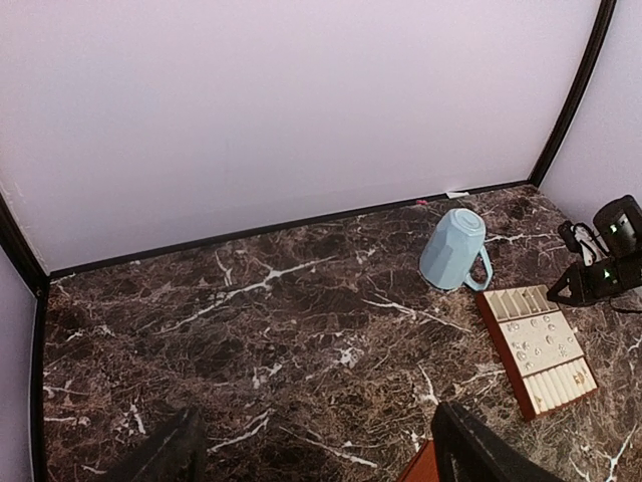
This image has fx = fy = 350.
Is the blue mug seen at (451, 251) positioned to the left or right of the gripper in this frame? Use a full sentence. With the gripper as reference, the blue mug seen at (451, 251) sits to the right.
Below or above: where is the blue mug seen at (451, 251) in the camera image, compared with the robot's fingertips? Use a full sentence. The blue mug seen at (451, 251) appears above the robot's fingertips in the camera image.
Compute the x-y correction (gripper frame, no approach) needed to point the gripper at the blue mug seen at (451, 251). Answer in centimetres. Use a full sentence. Aligning the claw with the blue mug seen at (451, 251) in the gripper's own frame takes 19.5 centimetres right and 11.4 centimetres down.
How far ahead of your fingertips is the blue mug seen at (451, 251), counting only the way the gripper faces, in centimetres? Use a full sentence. The approach depth from the fingertips to the blue mug seen at (451, 251) is about 36.1 centimetres.
